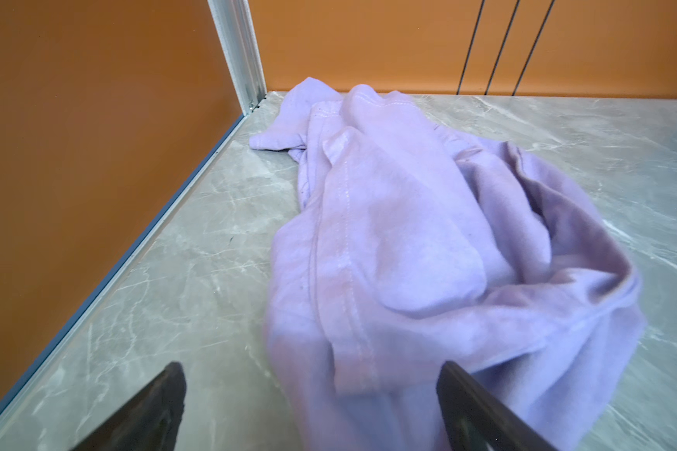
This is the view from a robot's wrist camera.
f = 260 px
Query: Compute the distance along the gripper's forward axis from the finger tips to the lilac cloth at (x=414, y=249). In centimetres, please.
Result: About 5.7 centimetres
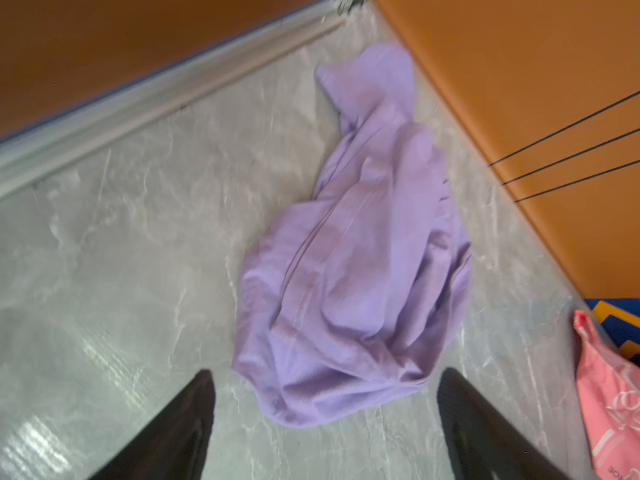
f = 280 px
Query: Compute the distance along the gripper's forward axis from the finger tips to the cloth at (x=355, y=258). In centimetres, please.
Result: About 15.2 centimetres
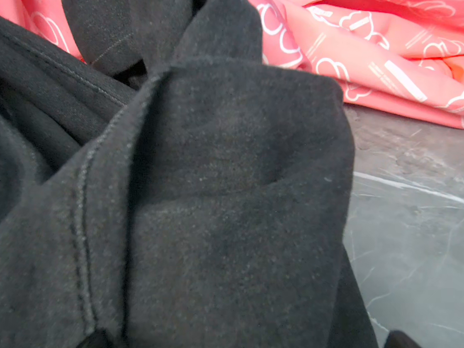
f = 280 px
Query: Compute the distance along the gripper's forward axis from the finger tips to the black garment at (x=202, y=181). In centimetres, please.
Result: About 2.1 centimetres
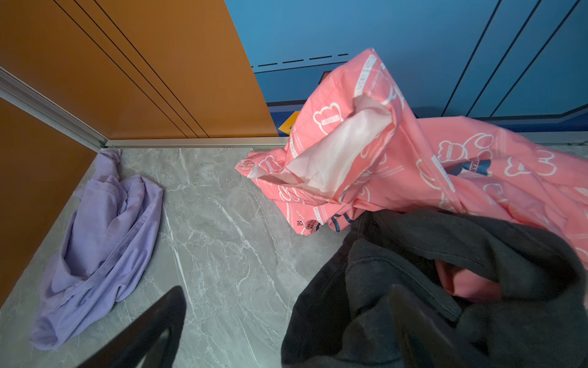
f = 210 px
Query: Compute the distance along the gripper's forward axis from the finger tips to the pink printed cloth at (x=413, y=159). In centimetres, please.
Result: About 11.8 centimetres
